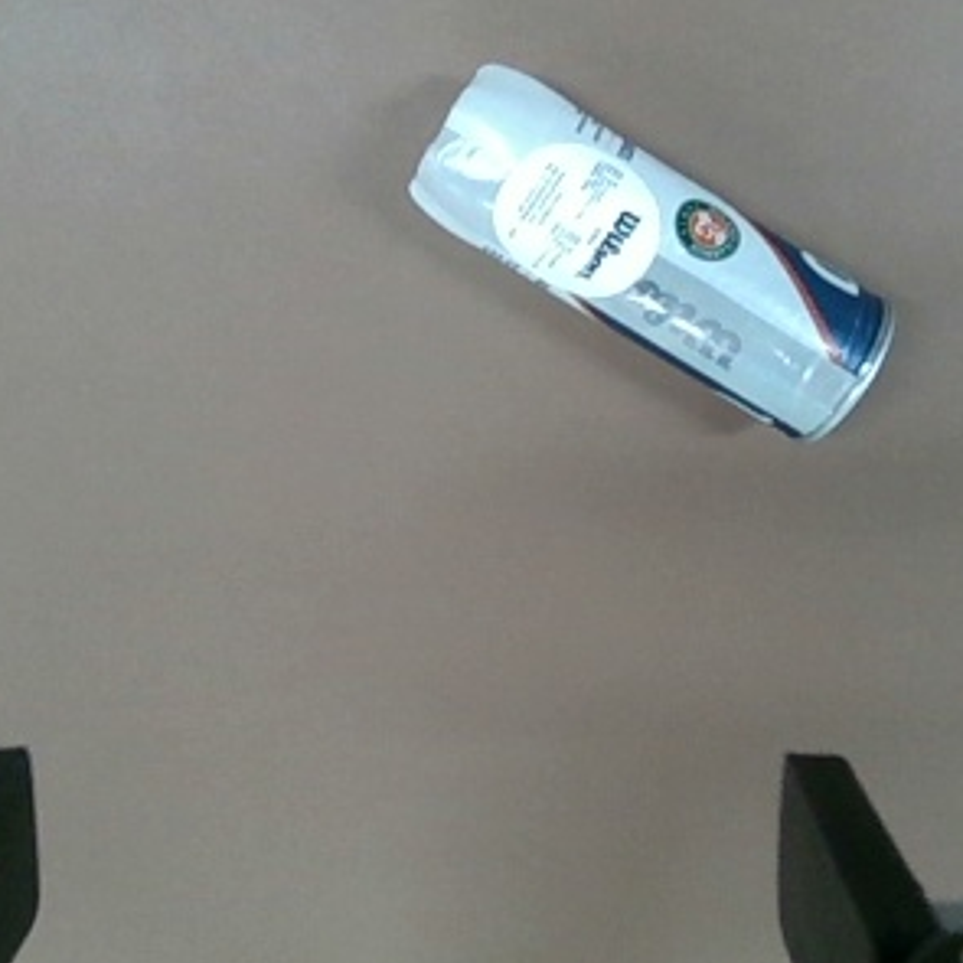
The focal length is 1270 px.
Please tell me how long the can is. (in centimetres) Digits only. 21.4
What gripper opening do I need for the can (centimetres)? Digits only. 7.1
